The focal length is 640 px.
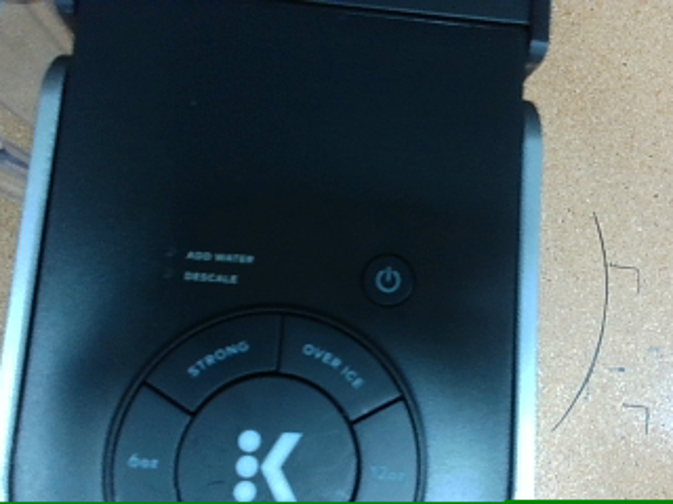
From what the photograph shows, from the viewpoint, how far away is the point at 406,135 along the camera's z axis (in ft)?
0.501

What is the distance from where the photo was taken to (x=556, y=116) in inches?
18.94

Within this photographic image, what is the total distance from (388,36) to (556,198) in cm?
34.8

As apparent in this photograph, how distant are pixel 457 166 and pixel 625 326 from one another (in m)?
0.365

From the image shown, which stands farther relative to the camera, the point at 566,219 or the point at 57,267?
the point at 566,219

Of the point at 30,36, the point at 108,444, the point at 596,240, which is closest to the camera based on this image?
the point at 108,444

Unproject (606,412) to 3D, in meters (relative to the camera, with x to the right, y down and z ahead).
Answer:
(0.183, 0.114, 0.456)

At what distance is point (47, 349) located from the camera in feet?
0.459

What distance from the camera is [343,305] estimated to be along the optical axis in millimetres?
146

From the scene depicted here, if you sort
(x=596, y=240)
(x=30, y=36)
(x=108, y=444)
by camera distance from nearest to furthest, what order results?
(x=108, y=444), (x=30, y=36), (x=596, y=240)

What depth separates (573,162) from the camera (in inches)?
18.79

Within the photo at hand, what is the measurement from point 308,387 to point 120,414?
0.131 feet

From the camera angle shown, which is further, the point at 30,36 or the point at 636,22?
the point at 636,22

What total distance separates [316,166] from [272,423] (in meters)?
0.059

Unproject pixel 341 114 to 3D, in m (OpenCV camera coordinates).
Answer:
(-0.001, -0.032, 0.152)

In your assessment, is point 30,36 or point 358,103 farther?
point 30,36

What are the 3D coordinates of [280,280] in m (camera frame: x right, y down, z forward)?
(-0.015, 0.007, 0.145)

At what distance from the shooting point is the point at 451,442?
144mm

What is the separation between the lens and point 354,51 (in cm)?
15.4

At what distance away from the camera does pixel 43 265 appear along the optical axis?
0.142 metres

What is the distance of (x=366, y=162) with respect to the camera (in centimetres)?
15.1

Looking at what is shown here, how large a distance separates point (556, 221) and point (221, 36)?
368 mm

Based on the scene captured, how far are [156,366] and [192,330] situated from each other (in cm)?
1.1
